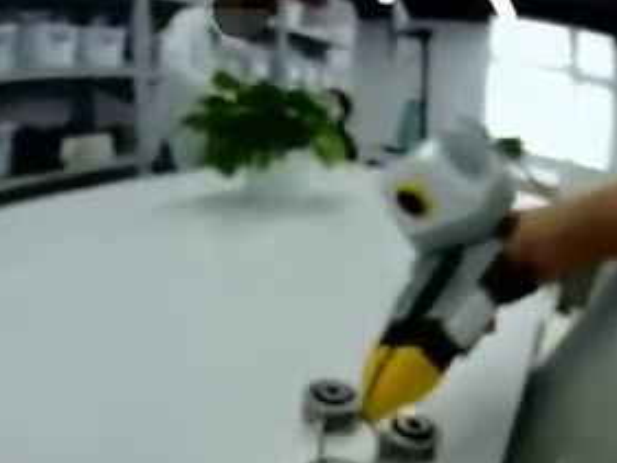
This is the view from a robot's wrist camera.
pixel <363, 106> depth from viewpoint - 5.21 m
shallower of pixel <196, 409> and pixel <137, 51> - pixel <196, 409>
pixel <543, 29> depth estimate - 4.31 m
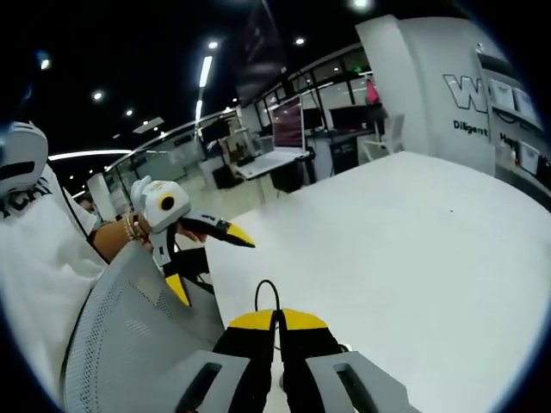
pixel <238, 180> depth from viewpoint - 3.69 m
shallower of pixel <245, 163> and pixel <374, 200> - pixel <374, 200>
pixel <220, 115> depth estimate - 4.58 m
